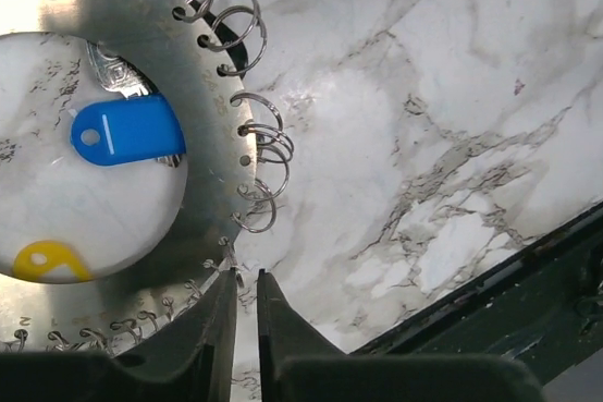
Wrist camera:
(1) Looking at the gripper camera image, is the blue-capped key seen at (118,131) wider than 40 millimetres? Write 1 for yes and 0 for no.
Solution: 0
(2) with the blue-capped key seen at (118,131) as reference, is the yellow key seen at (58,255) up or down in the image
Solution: down
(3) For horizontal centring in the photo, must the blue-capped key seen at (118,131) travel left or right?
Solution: right
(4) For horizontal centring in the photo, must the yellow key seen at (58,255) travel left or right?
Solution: right
